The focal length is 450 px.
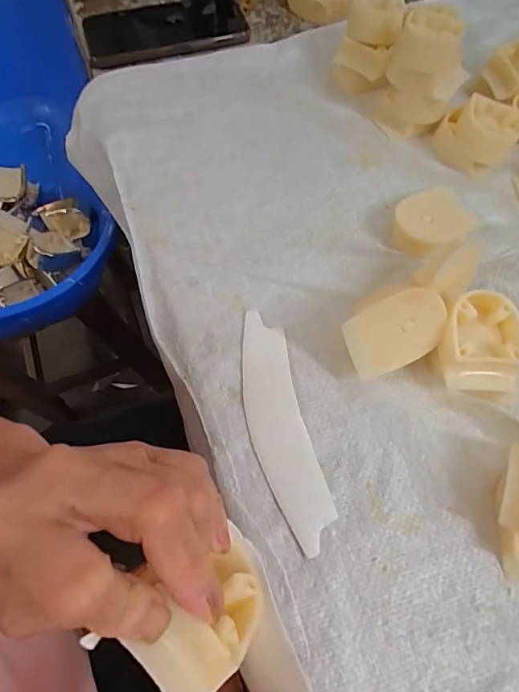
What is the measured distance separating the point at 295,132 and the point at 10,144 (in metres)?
0.598

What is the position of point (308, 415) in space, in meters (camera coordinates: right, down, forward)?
(0.032, 0.045, 0.294)

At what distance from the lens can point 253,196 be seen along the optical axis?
369mm

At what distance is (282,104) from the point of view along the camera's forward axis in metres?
0.420

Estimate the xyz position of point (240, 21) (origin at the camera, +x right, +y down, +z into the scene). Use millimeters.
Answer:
(-21, -364, 492)

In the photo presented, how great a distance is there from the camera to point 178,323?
32.8 cm

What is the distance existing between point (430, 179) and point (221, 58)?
0.806 feet

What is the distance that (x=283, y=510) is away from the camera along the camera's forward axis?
0.880 feet

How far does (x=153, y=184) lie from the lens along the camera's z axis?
0.374 metres

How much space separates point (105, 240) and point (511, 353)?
385 mm

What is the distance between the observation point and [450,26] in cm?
35.8

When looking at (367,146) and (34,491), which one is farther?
(367,146)

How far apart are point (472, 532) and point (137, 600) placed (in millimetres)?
205

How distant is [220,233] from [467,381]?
209mm

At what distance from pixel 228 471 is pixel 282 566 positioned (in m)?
0.062

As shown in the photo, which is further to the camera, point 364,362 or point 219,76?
point 219,76

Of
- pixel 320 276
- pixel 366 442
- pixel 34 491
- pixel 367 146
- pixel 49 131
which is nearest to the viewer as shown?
pixel 34 491

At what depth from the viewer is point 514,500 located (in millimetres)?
239

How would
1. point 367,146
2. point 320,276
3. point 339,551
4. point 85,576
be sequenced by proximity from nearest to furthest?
point 85,576 < point 339,551 < point 320,276 < point 367,146

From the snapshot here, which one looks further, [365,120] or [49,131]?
[49,131]

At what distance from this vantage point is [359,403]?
0.974 ft

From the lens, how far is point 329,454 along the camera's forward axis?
0.284 meters

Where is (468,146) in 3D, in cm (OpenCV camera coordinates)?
(17.4, -16.6, 36.6)
